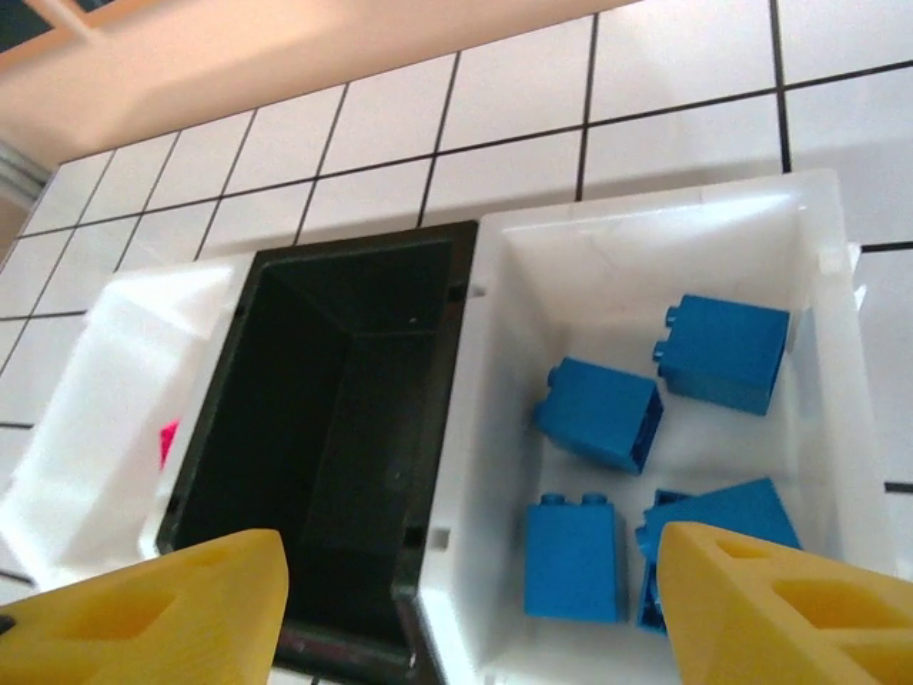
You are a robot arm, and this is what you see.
Of the blue brick at (x=575, y=541) and the blue lego at (x=721, y=356), how many sit further left in the photo than the blue lego at (x=721, y=356): none or one?
Options: one | none
=> one
In the camera's view, which way, right or left, should the blue lego at (x=721, y=356) be pushed to move it away from the gripper?
Options: left | right
=> right
Would a gripper starting at the right edge of the image have less or more risk of hitting the black container at (x=318, y=434) than one at the left edge?
Options: more | less
=> less
With y measured upward from the image's bottom edge, is the y of the blue brick at (x=575, y=541) less than the y of the blue lego at (x=721, y=356)?
Options: no | yes
=> yes
